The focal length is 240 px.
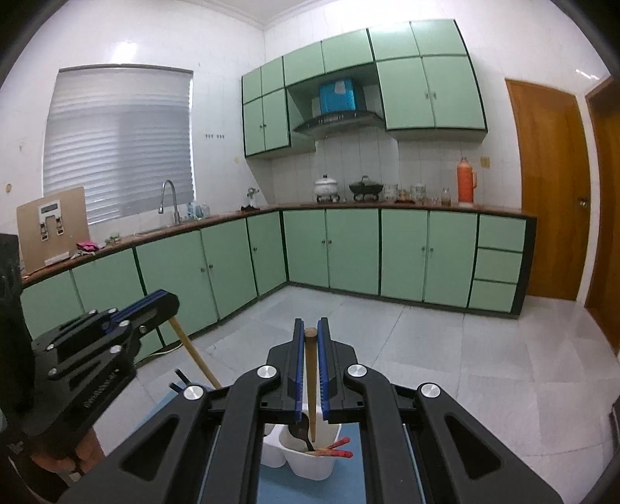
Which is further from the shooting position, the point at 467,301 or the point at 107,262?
the point at 467,301

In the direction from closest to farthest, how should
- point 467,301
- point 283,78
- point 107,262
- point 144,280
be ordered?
point 107,262 → point 144,280 → point 467,301 → point 283,78

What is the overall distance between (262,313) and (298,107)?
2.011 metres

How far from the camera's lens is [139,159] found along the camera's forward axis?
142.5cm

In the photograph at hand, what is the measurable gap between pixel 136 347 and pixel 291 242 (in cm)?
215.3

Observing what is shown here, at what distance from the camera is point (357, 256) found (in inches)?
74.93

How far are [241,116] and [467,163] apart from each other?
2.299 meters

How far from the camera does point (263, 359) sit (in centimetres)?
130.1

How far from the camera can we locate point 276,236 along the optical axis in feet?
7.166

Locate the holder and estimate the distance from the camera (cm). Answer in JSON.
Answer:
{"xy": [310, 467], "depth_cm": 23.5}

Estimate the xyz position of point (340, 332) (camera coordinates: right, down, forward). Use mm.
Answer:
(201, 452, 1533)

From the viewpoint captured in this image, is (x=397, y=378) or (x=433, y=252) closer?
(x=397, y=378)

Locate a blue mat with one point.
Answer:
(279,489)

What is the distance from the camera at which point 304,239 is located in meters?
2.143

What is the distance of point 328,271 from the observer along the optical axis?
210.4 centimetres

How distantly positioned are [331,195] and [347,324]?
116.3 centimetres

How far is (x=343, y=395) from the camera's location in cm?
6.9

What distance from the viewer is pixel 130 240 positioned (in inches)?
42.89

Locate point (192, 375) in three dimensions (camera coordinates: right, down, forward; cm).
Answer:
(-67.8, 63.9, 114.3)
